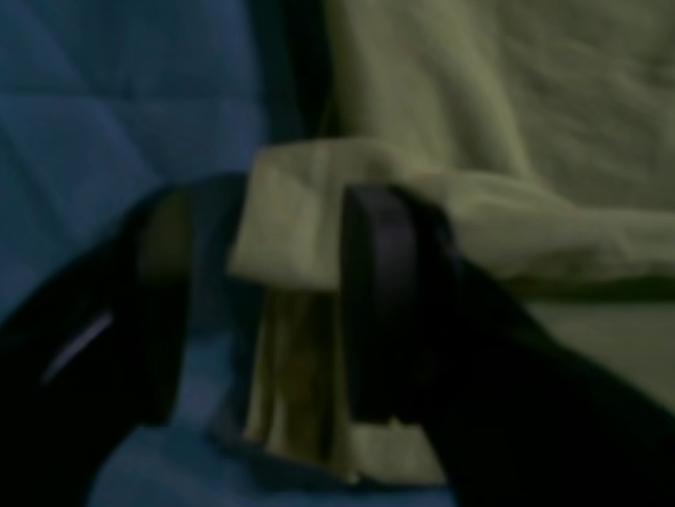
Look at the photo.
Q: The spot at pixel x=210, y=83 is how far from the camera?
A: 7.5in
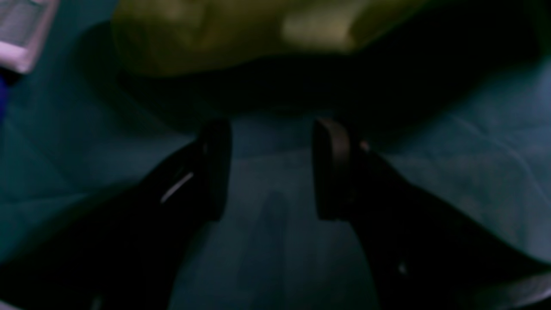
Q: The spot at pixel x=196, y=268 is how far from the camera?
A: 5.9in
